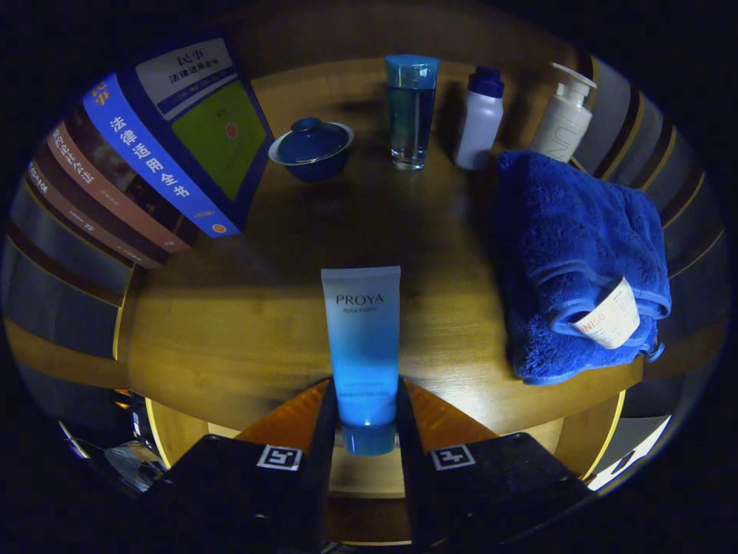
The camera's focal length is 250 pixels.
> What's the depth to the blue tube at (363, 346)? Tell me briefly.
I'd estimate 4.3 in.
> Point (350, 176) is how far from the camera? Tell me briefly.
Close to 8.9 in.
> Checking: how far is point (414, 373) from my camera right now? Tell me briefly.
Estimated at 5.9 in.
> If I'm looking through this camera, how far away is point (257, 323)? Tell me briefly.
It's about 6.8 in away.
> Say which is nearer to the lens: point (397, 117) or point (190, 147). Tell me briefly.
Closer: point (190, 147)
